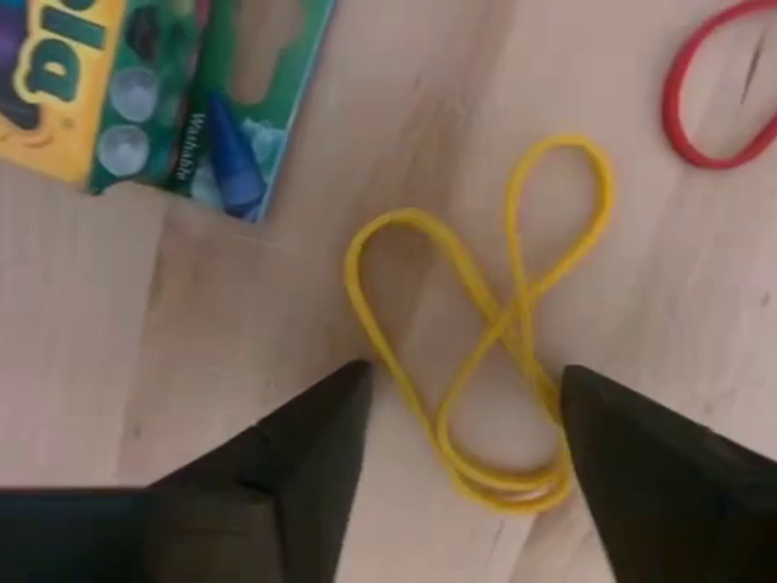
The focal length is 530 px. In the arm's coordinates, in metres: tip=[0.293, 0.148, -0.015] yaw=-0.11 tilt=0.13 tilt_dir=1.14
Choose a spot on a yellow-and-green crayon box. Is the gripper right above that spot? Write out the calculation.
Yellow-and-green crayon box: pixel (123, 81)
Going straight down, the gripper lands at: (474, 385)
Gap right in the image ≈ -0.051 m
Gap up in the image ≈ 0.055 m
Image right, in the arm's axes = (cos(yaw), sin(yaw)) = (cos(-0.11), sin(-0.11)) = (0.994, -0.110)
Image up, in the arm's axes = (-sin(yaw), cos(yaw)) = (0.110, 0.994)
Move = gap right × image right + gap up × image up = -0.051 × (0.994, -0.110) + 0.055 × (0.110, 0.994) = (-0.045, 0.060) m
Goal = tip + move = (0.293, 0.148) + (-0.045, 0.060) = (0.248, 0.208) m
Length of the move = √((-0.045)² + 0.060²) = 0.075 m
Lined up (within 0.02 m)? 0.075 ≥ 0.02, so no
